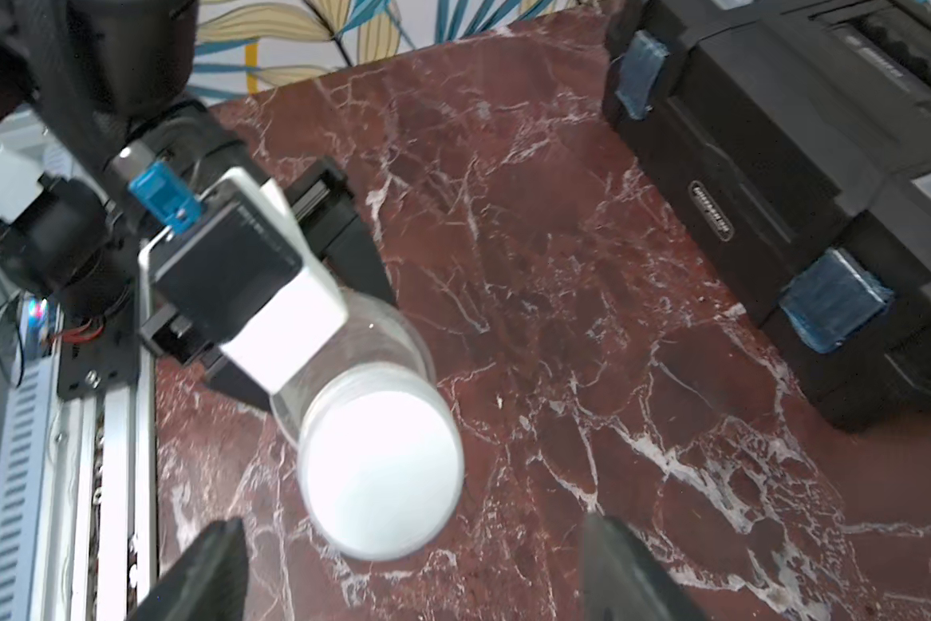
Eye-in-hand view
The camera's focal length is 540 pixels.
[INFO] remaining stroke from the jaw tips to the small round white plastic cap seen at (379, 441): 2.7 centimetres
